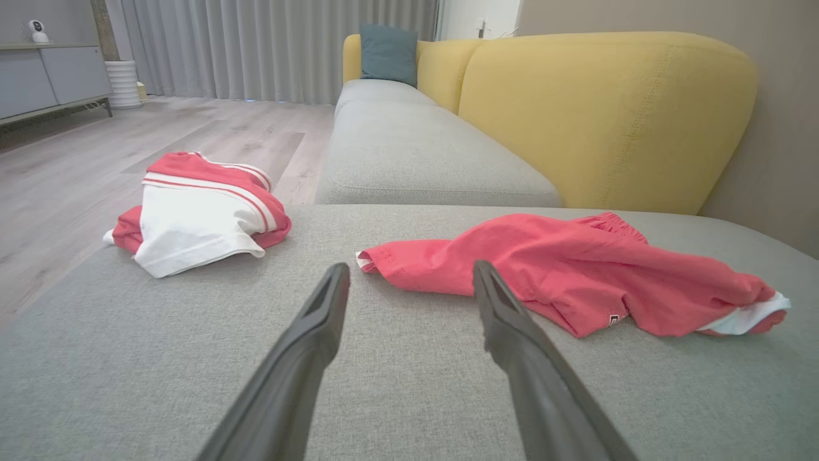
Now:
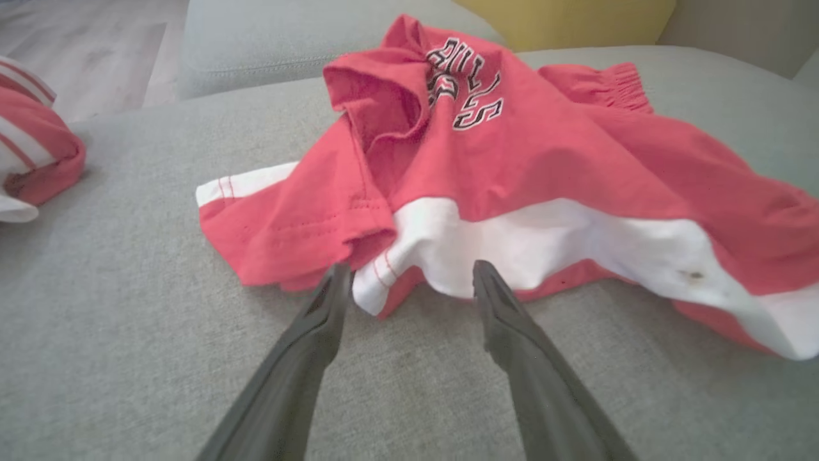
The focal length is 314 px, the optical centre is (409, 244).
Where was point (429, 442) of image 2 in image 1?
[449, 412]
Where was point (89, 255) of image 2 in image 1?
[289, 282]
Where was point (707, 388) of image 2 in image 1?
[626, 439]
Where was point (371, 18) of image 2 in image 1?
[459, 167]
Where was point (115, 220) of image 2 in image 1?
[302, 268]
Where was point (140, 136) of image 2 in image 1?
[313, 224]
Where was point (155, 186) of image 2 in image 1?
[323, 255]
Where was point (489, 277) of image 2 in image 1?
on the gripper
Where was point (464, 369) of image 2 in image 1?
[475, 385]
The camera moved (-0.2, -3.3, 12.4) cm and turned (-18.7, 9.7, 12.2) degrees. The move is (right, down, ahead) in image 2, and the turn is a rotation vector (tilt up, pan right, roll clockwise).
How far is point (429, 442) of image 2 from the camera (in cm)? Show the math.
Match in image 1: (449, 412)
Lens distortion: small
Corrected for the turn = (449, 412) rotated by (18.7, -9.7, -12.2) degrees = (415, 290)
Parallax in y = 290 − 442 = -152 px
Pixels from centre = 290 − 244 = 46 px
Depth = (focal length × move down − pixels from centre × move ahead) ÷ parallax = (314 × (-3.3) − 46 × 12.4) ÷ (-152) = (-1036.2 − 570.4) ÷ (-152) = -1606.6 ÷ (-152) = 10.6 cm
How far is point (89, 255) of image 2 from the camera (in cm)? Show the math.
Match in image 1: (289, 282)
Lens distortion: too large to triangulate
Depth by eye ≈ 14.8 cm
